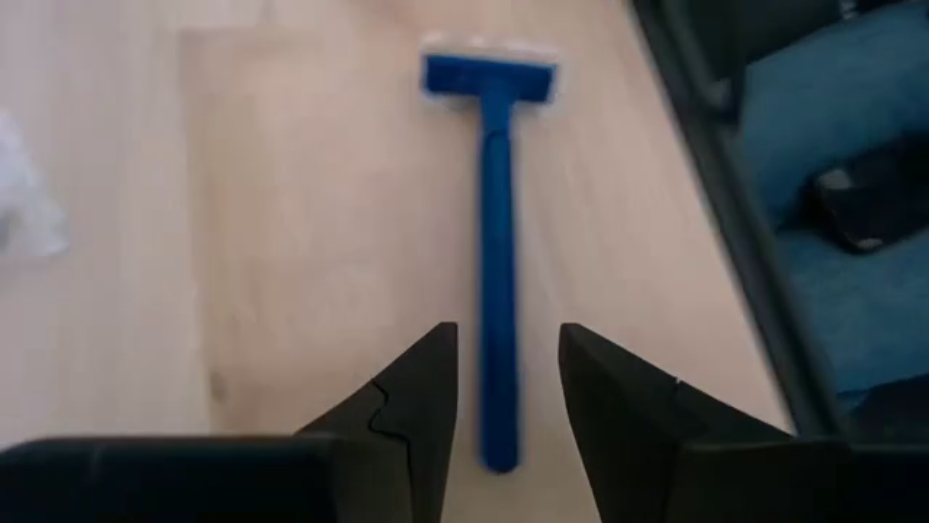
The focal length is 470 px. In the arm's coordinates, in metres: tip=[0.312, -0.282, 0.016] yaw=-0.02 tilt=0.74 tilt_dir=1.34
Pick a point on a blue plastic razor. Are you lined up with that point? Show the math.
Blue plastic razor: pixel (494, 247)
Spot straight below the gripper: (499, 357)
Error right in the image ≈ -0.002 m
Error up in the image ≈ 0.028 m
Image right, in the arm's axes = (cos(yaw), sin(yaw)) = (cos(-0.02), sin(-0.02)) = (1.000, -0.020)
Image up, in the arm's axes = (-sin(yaw), cos(yaw)) = (0.020, 1.000)
Move = error right × image right + error up × image up = -0.002 × (1.000, -0.020) + 0.028 × (0.020, 1.000) = (-0.001, 0.028) m
Target = tip + move = (0.312, -0.282) + (-0.001, 0.028) = (0.311, -0.254) m
Length of the move = √((-0.001)² + 0.028²) = 0.028 m
Lined up (within 0.02 m)? 0.028 ≥ 0.02, so no
